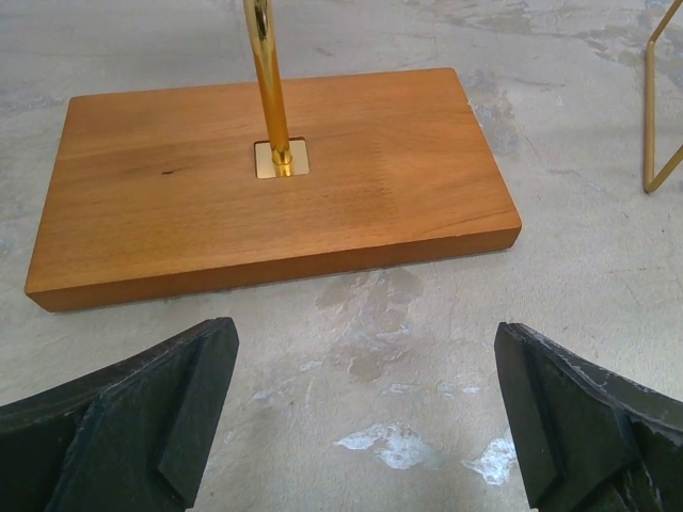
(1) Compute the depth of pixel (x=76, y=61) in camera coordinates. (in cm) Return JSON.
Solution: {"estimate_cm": 30.7}
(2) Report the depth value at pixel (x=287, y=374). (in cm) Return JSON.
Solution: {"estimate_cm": 18.8}
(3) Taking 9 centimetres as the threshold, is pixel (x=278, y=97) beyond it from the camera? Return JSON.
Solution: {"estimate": true}
